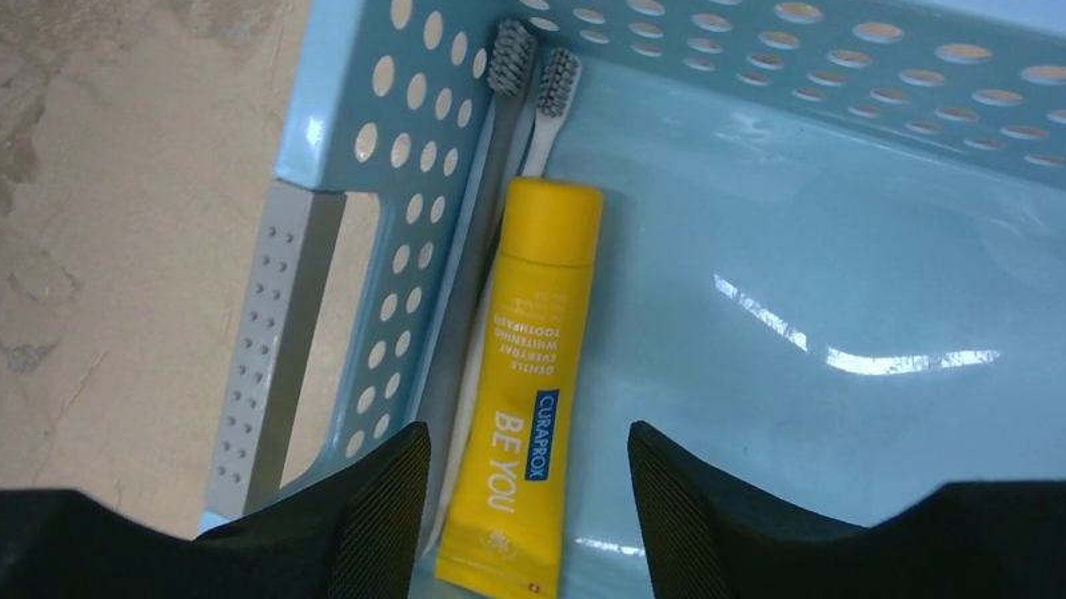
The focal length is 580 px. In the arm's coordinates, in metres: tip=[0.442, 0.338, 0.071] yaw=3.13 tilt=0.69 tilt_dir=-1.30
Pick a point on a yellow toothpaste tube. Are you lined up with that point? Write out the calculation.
Yellow toothpaste tube: at (502, 538)
Where the gripper would land if it went straight down: (550, 398)
Gap right in the picture ≈ -0.018 m
Gap up in the picture ≈ -0.052 m
Picture right, in the arm's axes = (cos(yaw), sin(yaw)) = (cos(3.13), sin(3.13)) = (-1.000, 0.012)
Picture up, in the arm's axes = (-sin(yaw), cos(yaw)) = (-0.012, -1.000)
Move = gap right × picture right + gap up × picture up = -0.018 × (-1.000, 0.012) + (-0.052) × (-0.012, -1.000) = (0.019, 0.052) m
Target = tip + move = (0.442, 0.338) + (0.019, 0.052) = (0.461, 0.390) m
Distance to move = √(0.019² + 0.052²) = 0.055 m
Lined up (within 0.02 m)? 0.055 ≥ 0.02, so no
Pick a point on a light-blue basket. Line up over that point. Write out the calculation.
Light-blue basket: at (829, 132)
Where the gripper would land if it went straight down: (550, 398)
Gap right in the picture ≈ 0.080 m
Gap up in the picture ≈ 0.079 m
Picture right, in the arm's axes = (cos(yaw), sin(yaw)) = (cos(3.13), sin(3.13)) = (-1.000, 0.012)
Picture up, in the arm's axes = (-sin(yaw), cos(yaw)) = (-0.012, -1.000)
Move = gap right × picture right + gap up × picture up = 0.080 × (-1.000, 0.012) + 0.079 × (-0.012, -1.000) = (-0.081, -0.078) m
Target = tip + move = (0.442, 0.338) + (-0.081, -0.078) = (0.361, 0.260) m
Distance to move = √((-0.081)² + (-0.078)²) = 0.112 m
Lined up before the move (within 0.02 m)? 0.112 ≥ 0.02, so no
